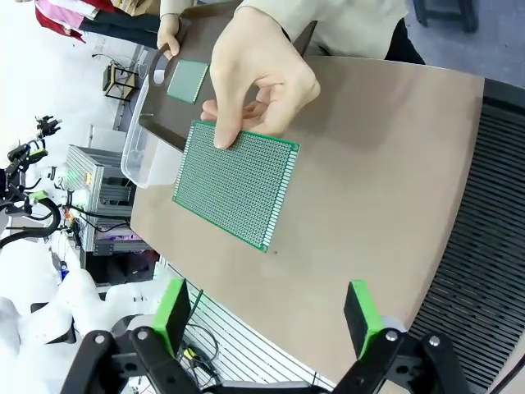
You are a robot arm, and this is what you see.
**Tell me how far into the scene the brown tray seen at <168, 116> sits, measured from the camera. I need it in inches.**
From the lens, the brown tray seen at <168, 116> is about 22 inches away.

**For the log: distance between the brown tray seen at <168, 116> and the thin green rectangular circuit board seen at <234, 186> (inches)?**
The brown tray seen at <168, 116> and the thin green rectangular circuit board seen at <234, 186> sit about 15 inches from each other.

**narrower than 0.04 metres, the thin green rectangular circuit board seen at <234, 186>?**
no

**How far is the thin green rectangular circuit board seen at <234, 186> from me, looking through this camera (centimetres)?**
Along the camera's viewing axis, the thin green rectangular circuit board seen at <234, 186> is 25 centimetres out.

